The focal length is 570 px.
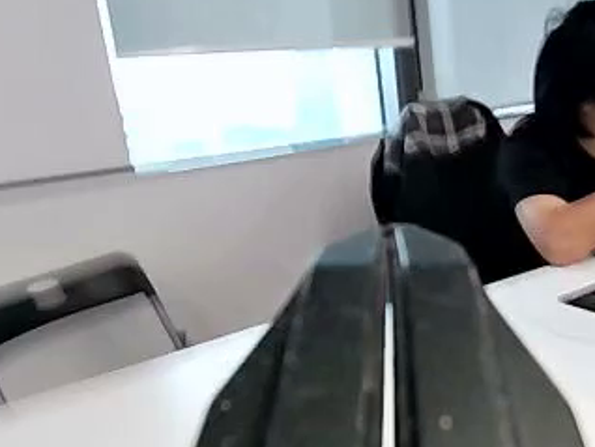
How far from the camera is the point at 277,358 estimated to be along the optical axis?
0.219ft

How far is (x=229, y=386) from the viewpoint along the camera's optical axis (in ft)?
0.222

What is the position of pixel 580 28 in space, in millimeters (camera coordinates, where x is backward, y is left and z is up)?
(-879, -461, 318)

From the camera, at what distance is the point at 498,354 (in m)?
0.064

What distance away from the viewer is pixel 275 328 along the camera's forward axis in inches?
2.81

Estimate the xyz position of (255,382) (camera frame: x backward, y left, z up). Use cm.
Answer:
(-6.6, 0.5, -1.8)

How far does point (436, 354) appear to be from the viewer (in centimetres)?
6.3

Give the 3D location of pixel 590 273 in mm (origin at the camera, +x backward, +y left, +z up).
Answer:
(-749, -408, -71)

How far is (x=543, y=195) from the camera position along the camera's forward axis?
86.4 cm

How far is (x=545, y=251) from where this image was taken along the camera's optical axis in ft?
2.646

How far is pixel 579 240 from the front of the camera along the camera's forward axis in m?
0.781

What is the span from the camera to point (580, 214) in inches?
30.95
